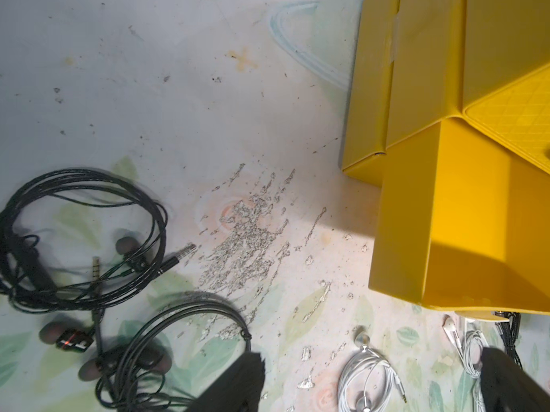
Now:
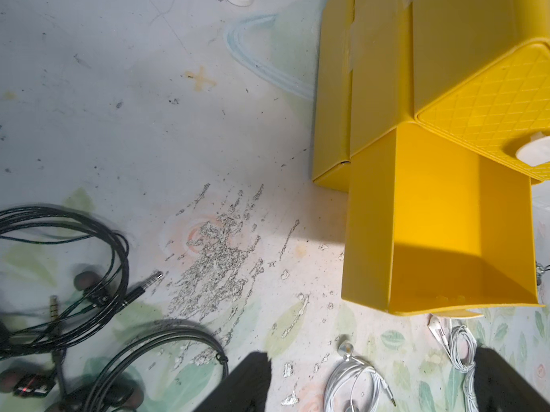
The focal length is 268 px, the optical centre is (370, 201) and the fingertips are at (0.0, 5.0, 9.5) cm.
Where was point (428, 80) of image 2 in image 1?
[481, 74]
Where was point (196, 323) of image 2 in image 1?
[224, 298]
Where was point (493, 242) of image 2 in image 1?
[520, 249]
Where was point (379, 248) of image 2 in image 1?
[414, 242]
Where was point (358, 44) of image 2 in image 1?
[401, 35]
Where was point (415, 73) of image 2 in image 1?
[466, 66]
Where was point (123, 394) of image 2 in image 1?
[153, 358]
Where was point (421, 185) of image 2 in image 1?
[457, 184]
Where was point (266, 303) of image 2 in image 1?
[290, 286]
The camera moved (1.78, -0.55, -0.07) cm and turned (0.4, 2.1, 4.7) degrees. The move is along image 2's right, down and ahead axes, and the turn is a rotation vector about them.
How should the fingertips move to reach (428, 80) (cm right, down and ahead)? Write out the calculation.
Same point in image 1: (481, 74)
Lens distortion: small
With the camera's turn undone = (481, 74) rotated by (-0.4, -2.1, -4.7) degrees = (459, 70)
Shift in x = 459 - 428 = 31 px
Pixels from centre = 459 - 370 = 89 px
Depth = (focal length * move right - pixels from centre * move ahead) / shift = (268 * 1.78 - 89 * (-0.07)) / 31 = (477.04 - (-6.23)) / 31 = 483.27 / 31 = 15.6 cm
Right of the camera ≈ 3.4 cm
Down from the camera ≈ -6.6 cm
From the fingertips = (right, down, depth) - fingertips = (3.4, -6.6, 15.6) - (0.0, 5.0, 9.5) = (3.4, -11.6, 6.1) cm
Is that point where the fingertips would close? no
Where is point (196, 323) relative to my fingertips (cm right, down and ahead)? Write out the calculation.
Same point in image 1: (224, 298)
Lens distortion: small
With the camera's turn undone = (224, 298) rotated by (-0.4, -2.1, -4.7) degrees = (219, 314)
Shift in x = 219 - 196 = 23 px
Pixels from centre = 219 - 370 = -151 px
Depth = (focal length * move right - pixels from centre * move ahead) / shift = (268 * 1.78 - (-151) * (-0.07)) / 23 = (477.04 - 10.57) / 23 = 466.47 / 23 = 20.3 cm
Right of the camera ≈ -13.1 cm
Down from the camera ≈ 8.6 cm
From the fingertips = (right, down, depth) - fingertips = (-13.1, 8.6, 20.3) - (0.0, 5.0, 9.5) = (-13.1, 3.6, 10.8) cm
Is that point where the fingertips would close? no
